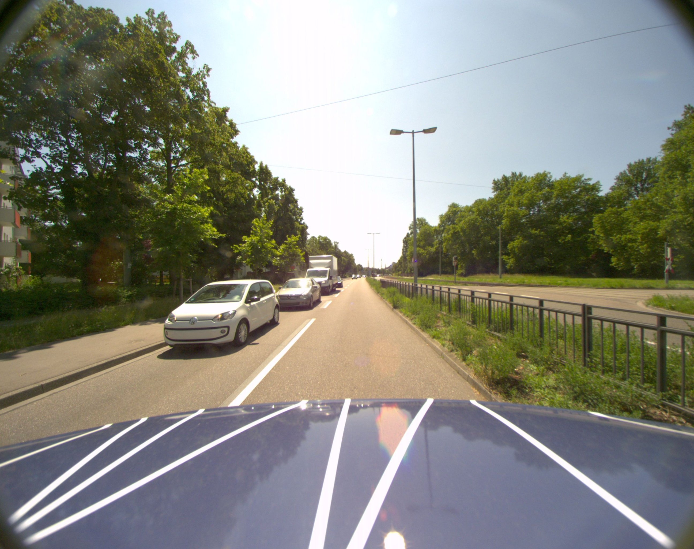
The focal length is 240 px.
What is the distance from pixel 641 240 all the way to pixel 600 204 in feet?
90.0

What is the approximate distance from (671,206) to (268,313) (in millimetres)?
54377

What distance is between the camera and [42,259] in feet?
150

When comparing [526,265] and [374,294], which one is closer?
[374,294]

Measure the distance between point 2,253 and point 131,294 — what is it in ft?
56.9

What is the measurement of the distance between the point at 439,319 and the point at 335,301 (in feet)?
28.6

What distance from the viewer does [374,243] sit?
141 feet

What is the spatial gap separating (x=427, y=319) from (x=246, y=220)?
2202cm

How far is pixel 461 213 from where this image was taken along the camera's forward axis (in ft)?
234

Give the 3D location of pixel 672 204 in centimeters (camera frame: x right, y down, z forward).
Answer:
(4004, -894, 3011)

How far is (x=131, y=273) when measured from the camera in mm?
14946

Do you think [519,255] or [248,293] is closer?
[248,293]

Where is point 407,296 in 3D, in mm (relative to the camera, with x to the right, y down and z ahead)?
(3071, 998, 12708)

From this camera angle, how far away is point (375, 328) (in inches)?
292

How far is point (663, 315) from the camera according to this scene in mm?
9171

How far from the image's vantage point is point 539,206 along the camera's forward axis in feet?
173

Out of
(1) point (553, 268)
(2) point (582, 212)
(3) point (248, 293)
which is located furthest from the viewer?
(2) point (582, 212)

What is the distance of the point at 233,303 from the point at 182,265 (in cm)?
645

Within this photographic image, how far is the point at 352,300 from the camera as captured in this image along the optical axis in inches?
601

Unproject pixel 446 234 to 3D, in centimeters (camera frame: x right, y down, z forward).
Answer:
(2870, -1260, 7134)

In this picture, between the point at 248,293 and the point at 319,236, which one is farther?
the point at 319,236

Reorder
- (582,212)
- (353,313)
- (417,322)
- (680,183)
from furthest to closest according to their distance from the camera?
(582,212) > (680,183) > (353,313) > (417,322)

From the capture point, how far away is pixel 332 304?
1359 centimetres
